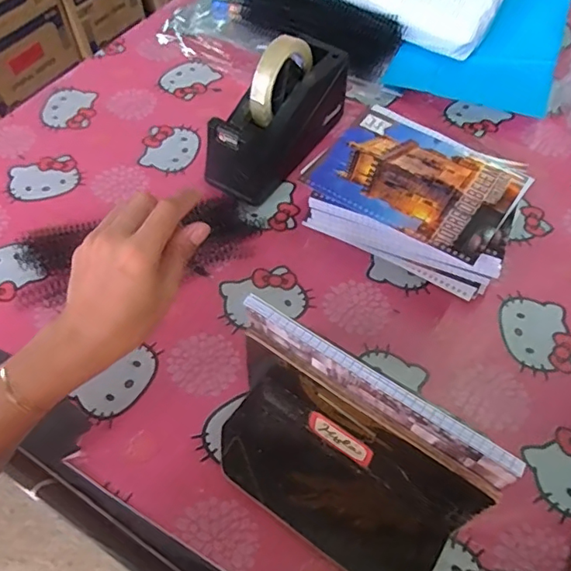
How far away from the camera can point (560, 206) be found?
627 millimetres

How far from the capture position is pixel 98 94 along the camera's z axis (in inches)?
29.22

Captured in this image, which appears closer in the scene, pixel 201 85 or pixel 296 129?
pixel 296 129

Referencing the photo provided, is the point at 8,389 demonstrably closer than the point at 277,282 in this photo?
Yes

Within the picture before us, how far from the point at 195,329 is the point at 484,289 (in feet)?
0.977

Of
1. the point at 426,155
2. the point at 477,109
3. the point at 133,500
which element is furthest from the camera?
the point at 477,109

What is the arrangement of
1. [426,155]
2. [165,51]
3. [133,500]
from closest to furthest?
[133,500], [426,155], [165,51]

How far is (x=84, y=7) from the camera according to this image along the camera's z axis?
2.060m

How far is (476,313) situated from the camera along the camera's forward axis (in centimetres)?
53.9

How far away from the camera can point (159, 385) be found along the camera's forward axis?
49.5 cm

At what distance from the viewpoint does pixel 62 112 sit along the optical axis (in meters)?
0.728

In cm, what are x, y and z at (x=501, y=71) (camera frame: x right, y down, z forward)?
(31.0, -30.6, 76.5)

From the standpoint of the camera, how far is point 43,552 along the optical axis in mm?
1239

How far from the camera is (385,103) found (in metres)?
0.735

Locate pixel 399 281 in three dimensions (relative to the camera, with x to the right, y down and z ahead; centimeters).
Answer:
(12.0, -0.4, 56.1)

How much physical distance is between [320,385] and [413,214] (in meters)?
0.238

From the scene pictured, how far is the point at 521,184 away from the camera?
0.560 metres

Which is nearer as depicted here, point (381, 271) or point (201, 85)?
point (381, 271)

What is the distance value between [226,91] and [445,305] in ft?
1.415

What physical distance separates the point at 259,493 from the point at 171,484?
2.94 inches

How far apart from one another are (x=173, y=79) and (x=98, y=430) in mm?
511

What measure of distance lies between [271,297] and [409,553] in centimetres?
26.2

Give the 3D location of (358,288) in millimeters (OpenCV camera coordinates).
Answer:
(76, 4, 557)
